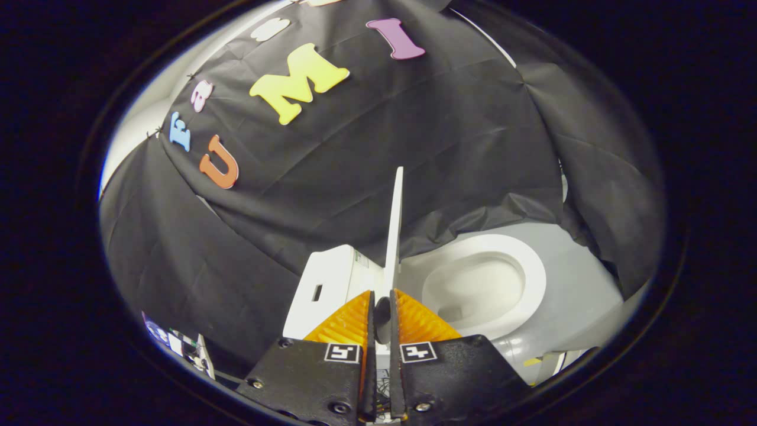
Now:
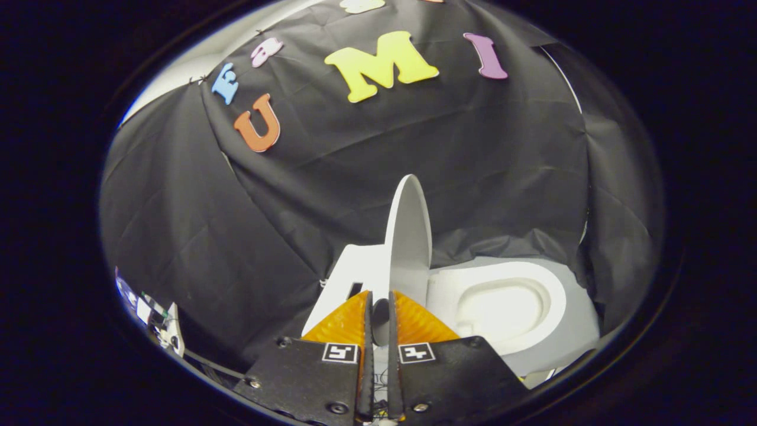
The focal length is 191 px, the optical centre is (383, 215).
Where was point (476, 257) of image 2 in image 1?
[458, 235]
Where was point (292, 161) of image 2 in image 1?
[257, 190]
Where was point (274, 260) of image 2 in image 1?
[273, 280]
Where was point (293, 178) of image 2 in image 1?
[263, 204]
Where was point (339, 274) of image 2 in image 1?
[306, 280]
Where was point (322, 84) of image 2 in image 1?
[256, 115]
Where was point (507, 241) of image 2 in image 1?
[485, 212]
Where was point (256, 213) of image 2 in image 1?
[244, 242]
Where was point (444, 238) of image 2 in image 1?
[421, 224]
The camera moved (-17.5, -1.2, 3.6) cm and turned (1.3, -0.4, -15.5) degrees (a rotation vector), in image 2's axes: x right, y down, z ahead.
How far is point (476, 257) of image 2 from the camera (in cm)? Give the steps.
Same point in image 1: (458, 235)
Lens distortion: too large to triangulate
Depth by eye ≈ 121.6 cm
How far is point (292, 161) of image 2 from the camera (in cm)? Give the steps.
Same point in image 1: (257, 190)
Lens distortion: too large to triangulate
Depth by eye ≈ 92.5 cm
